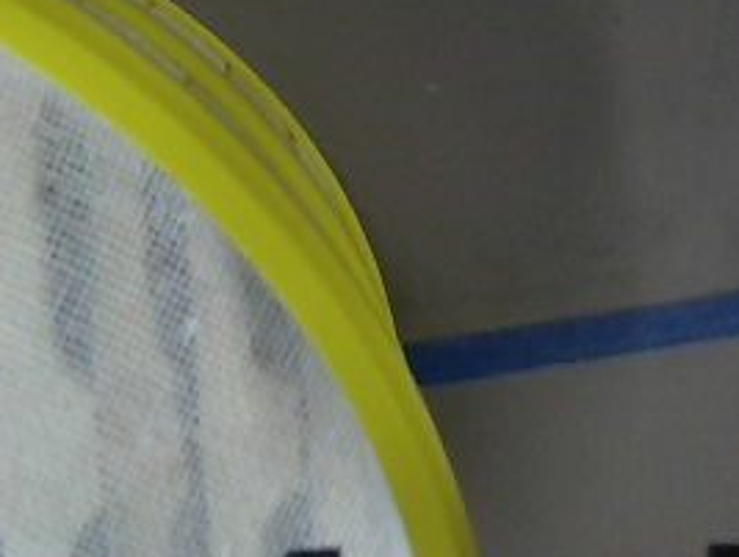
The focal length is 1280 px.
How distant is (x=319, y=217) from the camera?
0.546 ft

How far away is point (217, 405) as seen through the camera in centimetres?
18.3

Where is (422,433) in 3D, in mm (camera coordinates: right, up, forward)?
(6, -18, 154)

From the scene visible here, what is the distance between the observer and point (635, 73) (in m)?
0.263

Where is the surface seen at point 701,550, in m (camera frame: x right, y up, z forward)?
(0.075, -0.061, 0.291)

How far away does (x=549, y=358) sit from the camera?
0.907 feet

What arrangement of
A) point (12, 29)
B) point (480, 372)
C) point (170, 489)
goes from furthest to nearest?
point (480, 372) → point (170, 489) → point (12, 29)

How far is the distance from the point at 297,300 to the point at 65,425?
54 millimetres

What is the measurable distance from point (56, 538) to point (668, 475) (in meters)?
0.146

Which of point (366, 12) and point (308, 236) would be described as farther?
point (366, 12)

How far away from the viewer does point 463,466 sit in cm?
28.0

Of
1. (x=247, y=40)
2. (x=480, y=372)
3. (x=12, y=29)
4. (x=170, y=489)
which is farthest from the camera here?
(x=480, y=372)

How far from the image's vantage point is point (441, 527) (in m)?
0.156

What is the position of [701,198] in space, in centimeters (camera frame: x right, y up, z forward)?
(7.1, 1.7, 27.1)

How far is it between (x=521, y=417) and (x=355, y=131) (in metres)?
0.072

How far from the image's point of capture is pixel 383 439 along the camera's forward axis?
153 mm

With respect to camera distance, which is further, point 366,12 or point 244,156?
point 366,12

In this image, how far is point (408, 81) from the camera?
0.848 feet

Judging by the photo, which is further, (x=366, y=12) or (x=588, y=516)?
(x=588, y=516)

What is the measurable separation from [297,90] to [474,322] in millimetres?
62

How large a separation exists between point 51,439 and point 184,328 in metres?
0.026

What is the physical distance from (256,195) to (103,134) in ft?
0.112

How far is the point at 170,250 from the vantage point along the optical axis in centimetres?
17.5
